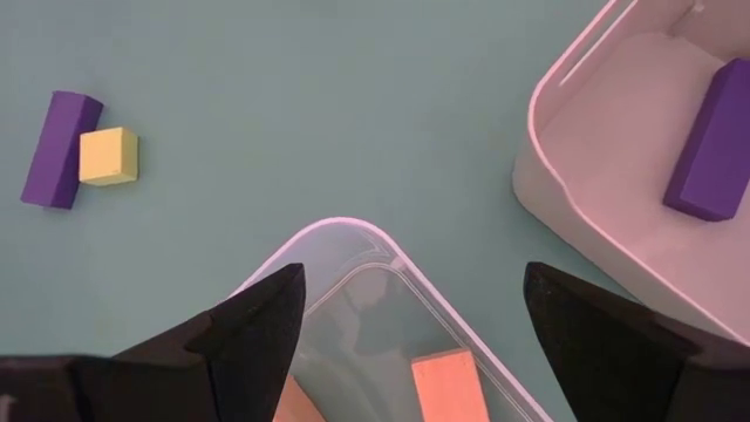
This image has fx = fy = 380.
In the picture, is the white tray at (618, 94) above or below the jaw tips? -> Above.
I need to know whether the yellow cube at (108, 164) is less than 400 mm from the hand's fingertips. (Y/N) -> Y.
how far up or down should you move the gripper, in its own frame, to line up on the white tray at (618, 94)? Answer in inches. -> 1.7 in up.
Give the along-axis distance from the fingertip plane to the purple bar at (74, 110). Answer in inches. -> 6.1 in.
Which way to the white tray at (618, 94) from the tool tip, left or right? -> Right.
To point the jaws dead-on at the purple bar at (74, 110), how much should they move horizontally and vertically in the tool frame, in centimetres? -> 20.7 cm to the left / 3.2 cm up.
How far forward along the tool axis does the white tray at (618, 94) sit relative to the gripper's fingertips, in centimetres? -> 11.8 cm.
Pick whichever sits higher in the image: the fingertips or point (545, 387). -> The fingertips.
